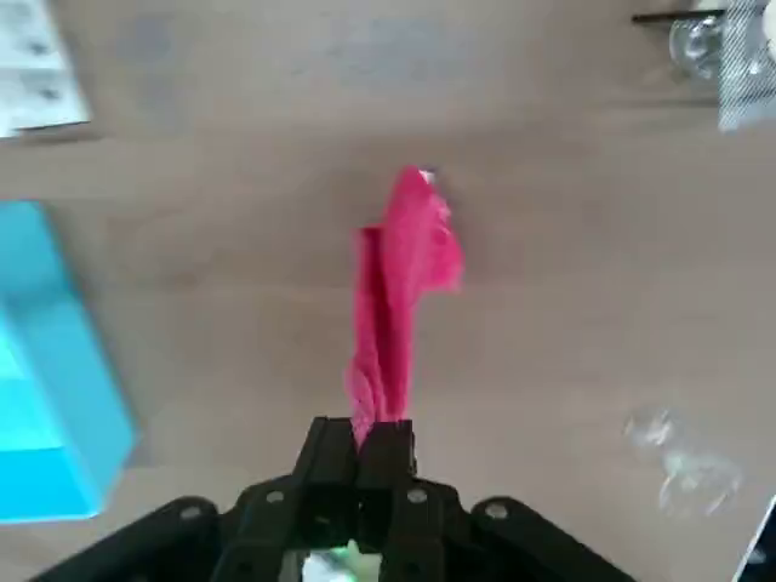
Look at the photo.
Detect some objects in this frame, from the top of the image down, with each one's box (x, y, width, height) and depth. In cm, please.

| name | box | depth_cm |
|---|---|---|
| white power strip | [0, 0, 90, 137] | 39.8 |
| clear plastic object | [669, 17, 54, 64] | 38.8 |
| blue plastic box | [0, 201, 135, 322] | 43.9 |
| clear plastic object | [624, 407, 119, 111] | 60.7 |
| clear glass bulb | [624, 407, 59, 45] | 56.7 |

